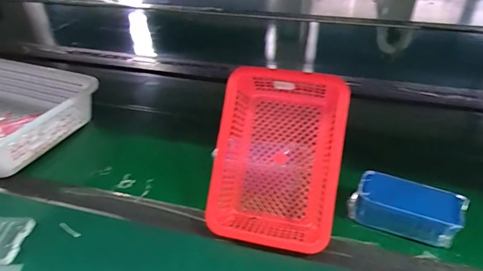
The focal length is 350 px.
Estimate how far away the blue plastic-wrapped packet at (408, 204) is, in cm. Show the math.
Edges: (351, 194), (464, 226)
Real span ≈ 15.9 cm
Span in pixels = √((464 − 351)² + (226 − 194)²) = 117 px
Distance from the camera = focal length × real span / span in pixels = 350 × 15.9 / 117 = 47.6 cm
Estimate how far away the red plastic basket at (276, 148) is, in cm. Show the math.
Edges: (295, 70), (265, 246)
Real span ≈ 24.4 cm
Span in pixels = √((295 − 265)² + (246 − 70)²) = 179 px
Distance from the camera = focal length × real span / span in pixels = 350 × 24.4 / 179 = 47.7 cm
